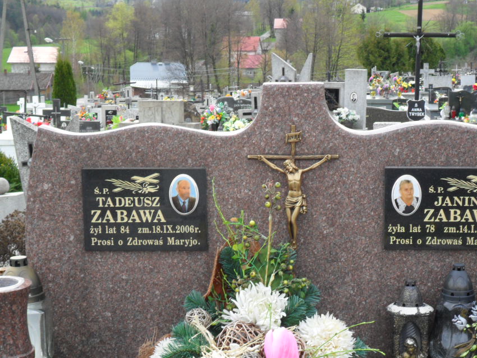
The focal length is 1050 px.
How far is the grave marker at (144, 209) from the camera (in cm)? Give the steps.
Edge pixels: (82, 209), (208, 209)
True size across the view ≈ 33.0 cm
Size in pixels = 208 - 82 = 126 px
Depth = focal length · true size / size in pixels = 1050 · 33.0 / 126 = 275.0 cm
